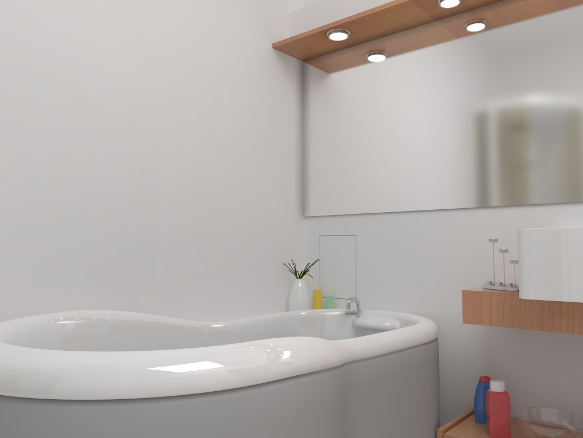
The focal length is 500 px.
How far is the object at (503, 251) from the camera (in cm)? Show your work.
Edge pixels: (496, 238), (496, 290)
Actual span ≈ 19.4 cm
Span in the image = 290 - 238 = 52 px
Distance from the camera = focal length * actual span / span in the image = 500 * 19.4 / 52 = 186.5 cm
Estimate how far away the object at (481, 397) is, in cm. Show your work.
Edge pixels: (483, 376), (479, 423)
Actual span ≈ 19.0 cm
Span in the image = sqrt((483 - 479)^2 + (423 - 376)^2) = 47 px
Distance from the camera = focal length * actual span / span in the image = 500 * 19.0 / 47 = 202.1 cm
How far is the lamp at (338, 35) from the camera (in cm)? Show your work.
Edge pixels: (326, 33), (349, 33)
Actual span ≈ 11.3 cm
Span in the image = 349 - 326 = 23 px
Distance from the camera = focal length * actual span / span in the image = 500 * 11.3 / 23 = 245.7 cm
